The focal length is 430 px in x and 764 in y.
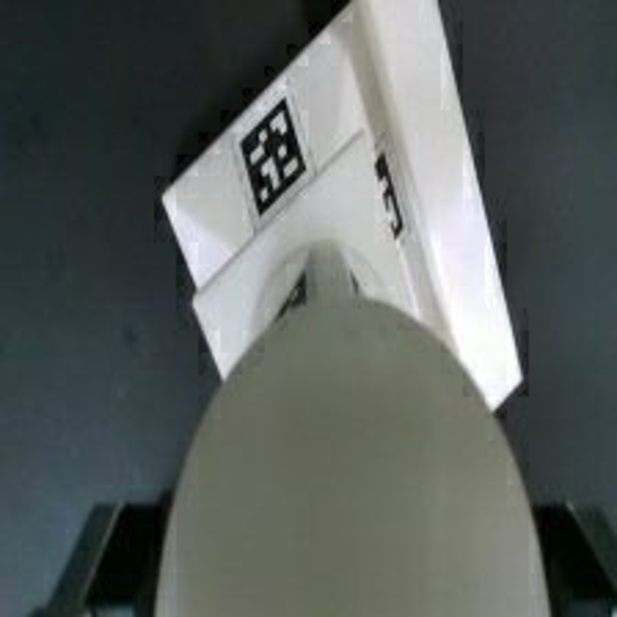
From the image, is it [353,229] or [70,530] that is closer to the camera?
[353,229]

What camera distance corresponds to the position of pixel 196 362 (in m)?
0.192

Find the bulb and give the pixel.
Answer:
[345,442]

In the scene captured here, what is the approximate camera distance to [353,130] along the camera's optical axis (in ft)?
0.528

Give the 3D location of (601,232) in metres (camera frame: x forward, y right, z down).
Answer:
(0.200, 0.133, -0.018)

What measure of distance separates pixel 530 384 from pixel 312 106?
13.2 cm

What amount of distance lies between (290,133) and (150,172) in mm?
60

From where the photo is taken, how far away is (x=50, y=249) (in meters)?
0.178

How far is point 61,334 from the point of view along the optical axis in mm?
185

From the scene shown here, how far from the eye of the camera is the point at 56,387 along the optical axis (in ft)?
0.620

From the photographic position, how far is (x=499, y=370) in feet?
0.577

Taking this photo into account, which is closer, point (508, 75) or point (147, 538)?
point (147, 538)

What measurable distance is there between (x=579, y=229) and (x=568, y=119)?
30 millimetres

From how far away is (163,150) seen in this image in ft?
0.576

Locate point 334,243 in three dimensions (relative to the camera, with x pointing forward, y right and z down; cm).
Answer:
(12.3, 0.6, -1.0)

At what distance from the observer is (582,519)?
8.7 centimetres

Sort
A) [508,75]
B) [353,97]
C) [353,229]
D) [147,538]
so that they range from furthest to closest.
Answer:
[508,75], [353,97], [353,229], [147,538]

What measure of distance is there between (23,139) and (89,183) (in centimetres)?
2.5
